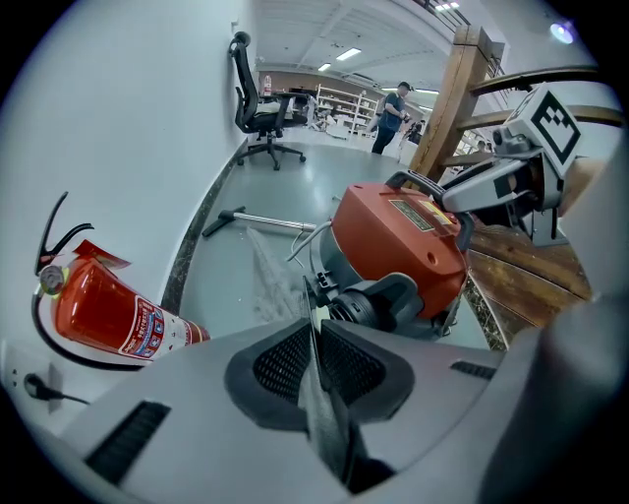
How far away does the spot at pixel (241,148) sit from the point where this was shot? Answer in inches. 54.1 inches
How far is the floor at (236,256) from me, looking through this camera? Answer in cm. 56.9 centimetres
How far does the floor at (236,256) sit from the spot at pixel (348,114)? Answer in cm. 578.0 centimetres
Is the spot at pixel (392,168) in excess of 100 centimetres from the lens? yes
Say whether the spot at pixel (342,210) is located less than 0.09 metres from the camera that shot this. no
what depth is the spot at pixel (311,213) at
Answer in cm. 84.6 centimetres
